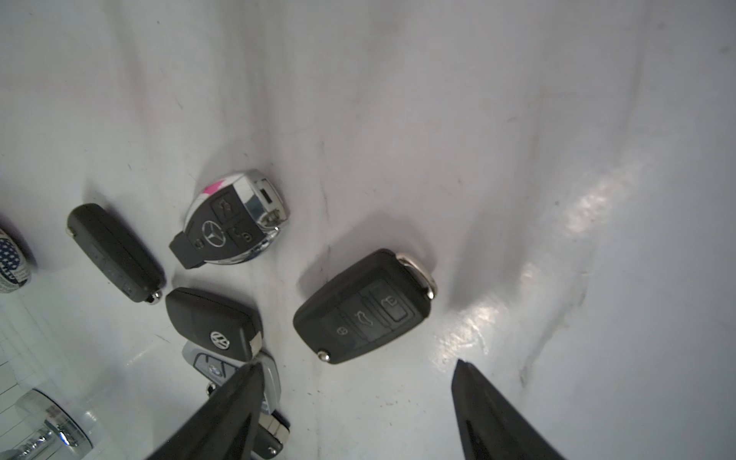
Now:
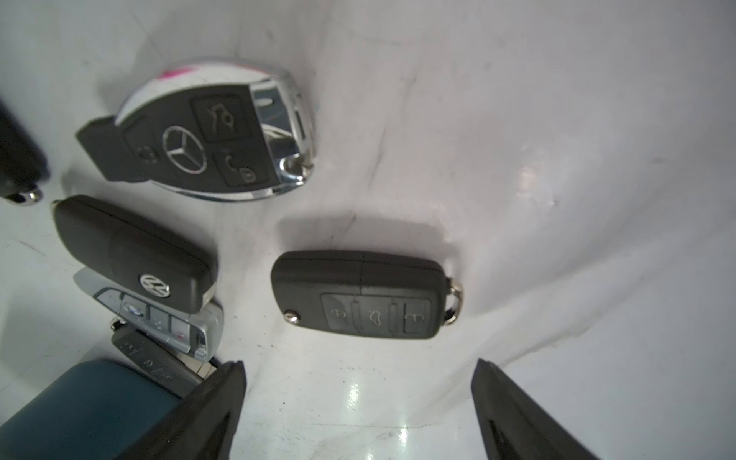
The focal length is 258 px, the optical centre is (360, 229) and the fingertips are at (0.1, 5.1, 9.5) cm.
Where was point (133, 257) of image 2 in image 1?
[204, 320]
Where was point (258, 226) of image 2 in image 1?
[275, 277]
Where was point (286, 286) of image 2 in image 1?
[304, 323]
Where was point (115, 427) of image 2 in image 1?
out of view
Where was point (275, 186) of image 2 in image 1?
[263, 239]
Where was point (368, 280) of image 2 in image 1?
[341, 288]
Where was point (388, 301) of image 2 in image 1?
[358, 297]
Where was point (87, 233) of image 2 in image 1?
[179, 309]
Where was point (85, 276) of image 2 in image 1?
[187, 348]
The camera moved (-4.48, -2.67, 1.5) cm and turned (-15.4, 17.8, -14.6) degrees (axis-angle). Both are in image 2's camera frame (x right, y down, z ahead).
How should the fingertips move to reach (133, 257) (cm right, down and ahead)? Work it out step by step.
Same point in image 1: (204, 320)
Lens distortion: small
Without the rotation = (204, 320) rotated by (15.4, -17.8, 14.6) degrees = (60, 199)
Shift in x = 60 - 133 = -73 px
Pixels from centre = 60 - 360 = -300 px
Depth = (focal length × move right - pixels from centre × move ahead) / shift = (258 × (-4.48) - (-300) × 1.5) / (-73) = (-1155.84 - (-450)) / (-73) = -705.84 / (-73) = 9.7 cm
Right of the camera = (x - centre x) × depth / focal length = (133 - 360) × 9.7 / 258 = -8.5 cm
Down from the camera = (y - centre y) × depth / focal length = (257 - 229) × 9.7 / 258 = 1.1 cm
Offset = (right, down, depth) - fingertips = (-8.5, 1.1, 9.7) - (0.1, 5.1, 9.5) = (-8.6, -4.0, 0.2) cm
Between the fingers? no
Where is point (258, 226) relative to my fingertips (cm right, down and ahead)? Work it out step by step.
Same point in image 1: (275, 277)
Lens distortion: small
Without the rotation = (275, 277) rotated by (15.4, -17.8, 14.6) degrees = (171, 171)
Shift in x = 171 - 258 = -87 px
Pixels from centre = 171 - 360 = -189 px
Depth = (focal length × move right - pixels from centre × move ahead) / shift = (258 × (-4.48) - (-189) × 1.5) / (-87) = (-1155.84 - (-283.5)) / (-87) = -872.34 / (-87) = 10.0 cm
Right of the camera = (x - centre x) × depth / focal length = (258 - 360) × 10.0 / 258 = -4.0 cm
Down from the camera = (y - centre y) × depth / focal length = (226 - 229) × 10.0 / 258 = -0.1 cm
Offset = (right, down, depth) - fingertips = (-4.0, -0.1, 10.0) - (0.1, 5.1, 9.5) = (-4.1, -5.2, 0.5) cm
Between the fingers? no
